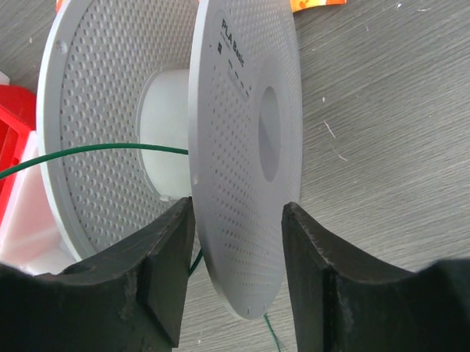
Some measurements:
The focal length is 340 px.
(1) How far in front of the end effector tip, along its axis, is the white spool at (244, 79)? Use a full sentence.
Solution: For the fingertips to be even with the white spool at (244, 79), the arm must advance 0.036 m.
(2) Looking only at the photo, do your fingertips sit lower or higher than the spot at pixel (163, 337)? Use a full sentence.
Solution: The fingertips are higher in the photo.
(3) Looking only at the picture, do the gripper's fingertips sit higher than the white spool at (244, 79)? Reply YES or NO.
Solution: NO.
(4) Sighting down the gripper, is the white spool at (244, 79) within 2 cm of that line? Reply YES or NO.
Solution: NO
